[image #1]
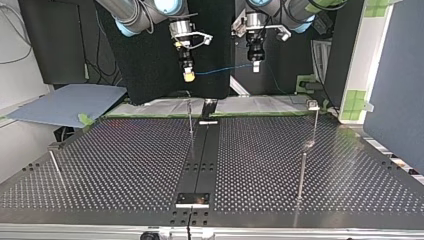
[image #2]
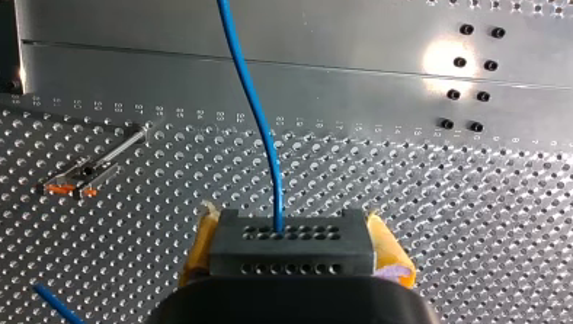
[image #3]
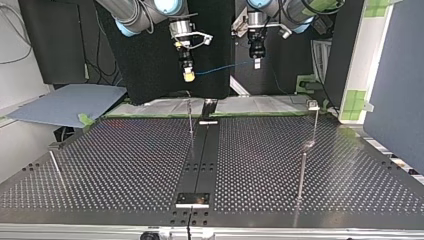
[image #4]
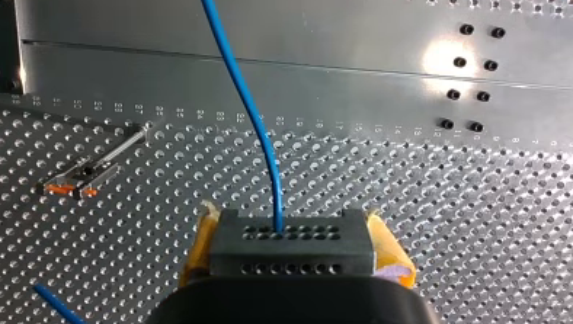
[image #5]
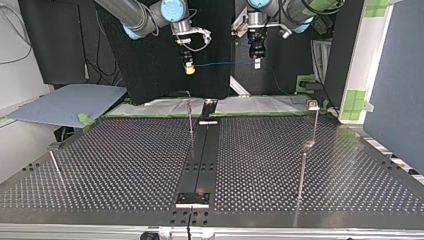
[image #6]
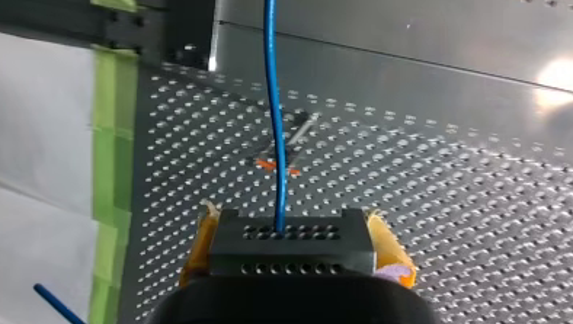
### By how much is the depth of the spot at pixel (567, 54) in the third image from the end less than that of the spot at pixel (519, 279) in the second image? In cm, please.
7.3 centimetres.

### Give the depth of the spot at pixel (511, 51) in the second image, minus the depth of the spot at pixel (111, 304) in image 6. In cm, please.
-16.0 centimetres.

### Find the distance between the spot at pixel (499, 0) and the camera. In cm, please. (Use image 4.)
40.9 centimetres.

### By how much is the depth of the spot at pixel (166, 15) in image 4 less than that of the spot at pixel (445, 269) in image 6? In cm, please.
6.4 centimetres.

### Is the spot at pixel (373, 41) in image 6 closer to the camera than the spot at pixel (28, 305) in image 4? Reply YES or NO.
YES.

